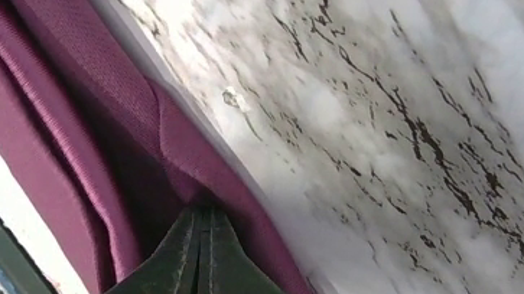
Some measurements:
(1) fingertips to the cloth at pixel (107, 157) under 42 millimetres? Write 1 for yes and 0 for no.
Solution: 1
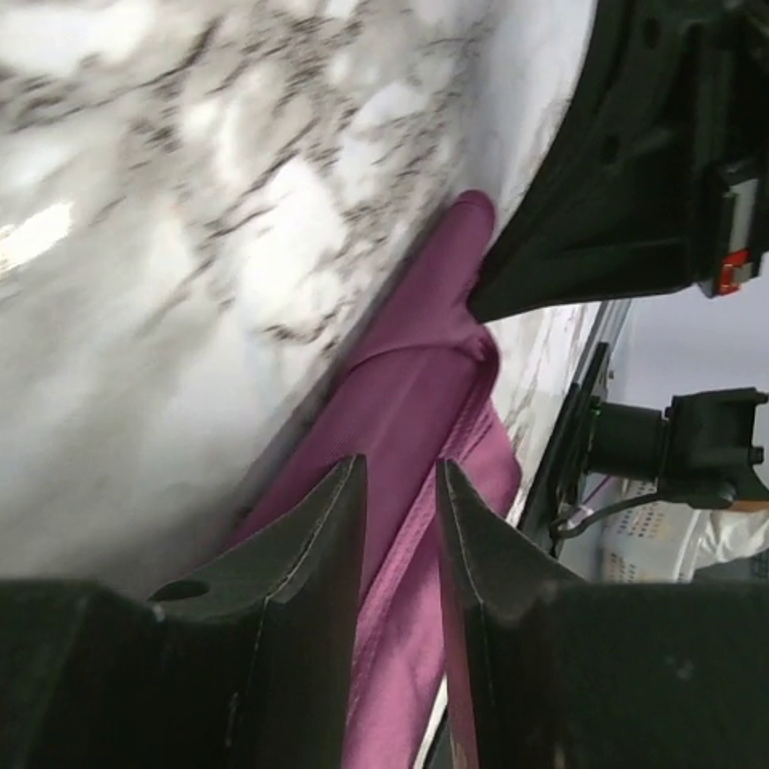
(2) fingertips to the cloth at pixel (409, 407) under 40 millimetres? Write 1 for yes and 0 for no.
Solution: 0
